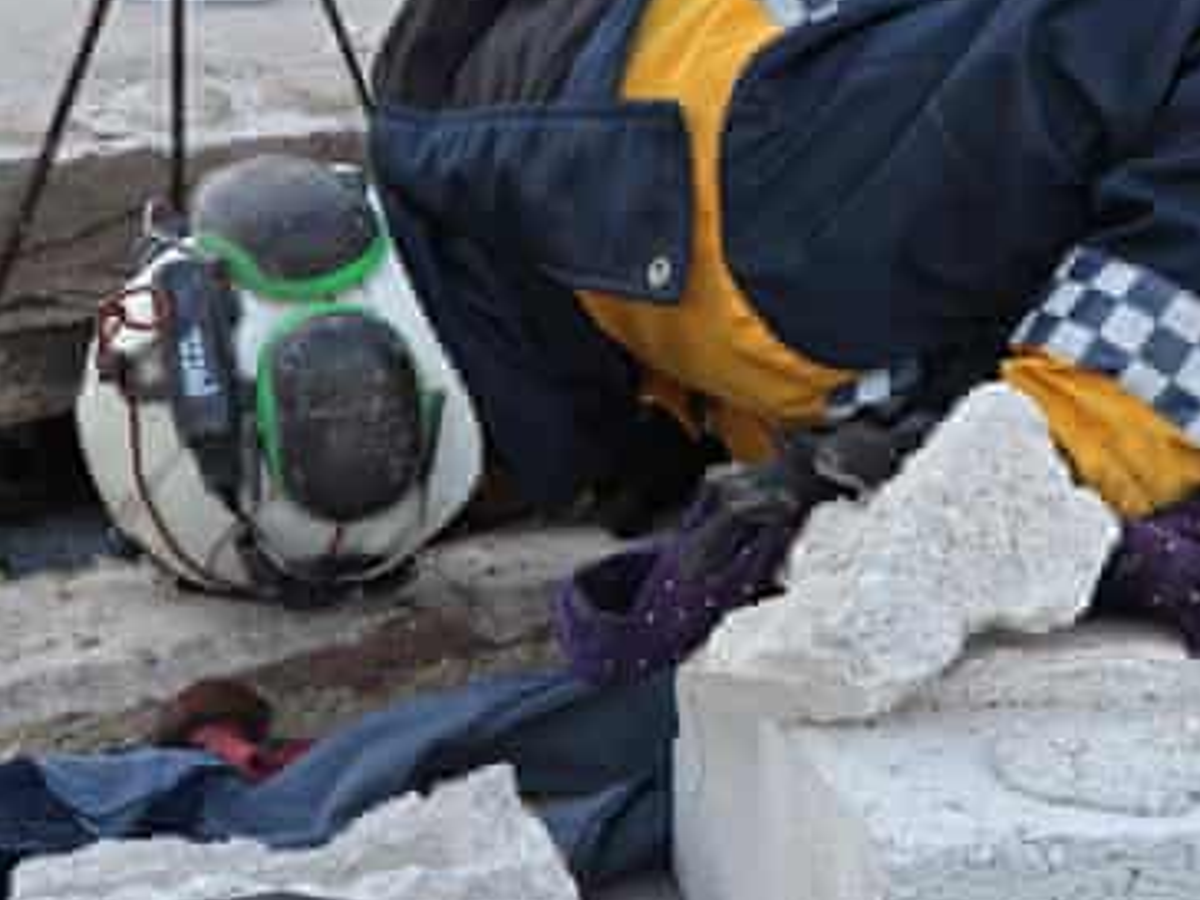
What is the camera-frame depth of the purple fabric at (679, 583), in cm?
233.2
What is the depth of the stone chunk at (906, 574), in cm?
192.9
